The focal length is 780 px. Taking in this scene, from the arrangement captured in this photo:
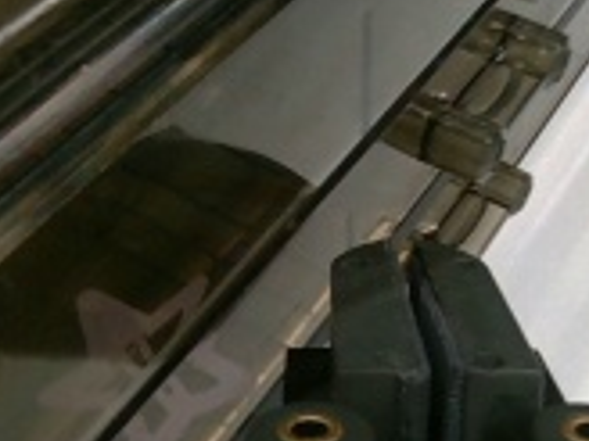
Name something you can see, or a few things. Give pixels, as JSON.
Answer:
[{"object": "small clear handle", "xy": [468, 209]}]

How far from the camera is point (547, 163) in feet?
0.617

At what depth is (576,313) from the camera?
162 millimetres

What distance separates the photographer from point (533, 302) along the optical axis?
16.4 centimetres

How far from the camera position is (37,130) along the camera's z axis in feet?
0.198

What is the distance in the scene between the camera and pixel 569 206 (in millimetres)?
180
